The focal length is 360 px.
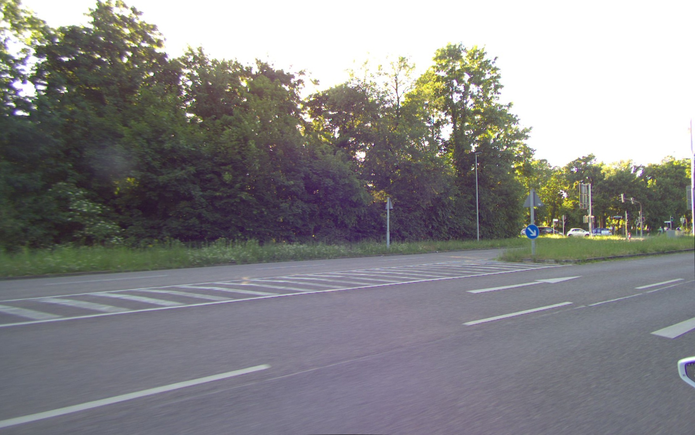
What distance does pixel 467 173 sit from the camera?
42.7 metres

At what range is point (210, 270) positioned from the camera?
12.6 m

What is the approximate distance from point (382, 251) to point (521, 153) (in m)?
29.0

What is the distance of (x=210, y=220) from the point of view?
21689 millimetres

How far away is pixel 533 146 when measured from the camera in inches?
1715

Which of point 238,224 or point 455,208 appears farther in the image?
point 455,208

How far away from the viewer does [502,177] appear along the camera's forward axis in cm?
4055

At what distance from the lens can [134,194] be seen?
21.9m

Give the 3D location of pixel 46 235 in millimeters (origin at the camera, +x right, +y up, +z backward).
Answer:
(-15008, -735, -17624)

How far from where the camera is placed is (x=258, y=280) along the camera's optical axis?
9107 mm

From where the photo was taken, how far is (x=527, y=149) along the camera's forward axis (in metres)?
42.0

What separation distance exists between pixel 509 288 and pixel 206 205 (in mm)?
18650

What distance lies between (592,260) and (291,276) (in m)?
12.0

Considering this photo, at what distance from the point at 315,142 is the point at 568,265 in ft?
69.4

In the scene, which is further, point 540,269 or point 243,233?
point 243,233

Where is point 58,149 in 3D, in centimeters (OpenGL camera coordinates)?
(-1580, 368, -1930)

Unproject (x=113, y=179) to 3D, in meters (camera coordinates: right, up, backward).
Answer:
(-13.95, 2.26, -21.00)

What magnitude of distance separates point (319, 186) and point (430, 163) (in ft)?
32.8

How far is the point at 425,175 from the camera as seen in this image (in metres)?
34.2

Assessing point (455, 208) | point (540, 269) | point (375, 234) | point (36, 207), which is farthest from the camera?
point (455, 208)

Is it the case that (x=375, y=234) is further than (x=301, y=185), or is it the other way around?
(x=375, y=234)

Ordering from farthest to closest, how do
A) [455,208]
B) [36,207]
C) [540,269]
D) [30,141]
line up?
1. [455,208]
2. [30,141]
3. [36,207]
4. [540,269]

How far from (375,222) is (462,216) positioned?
10626 millimetres
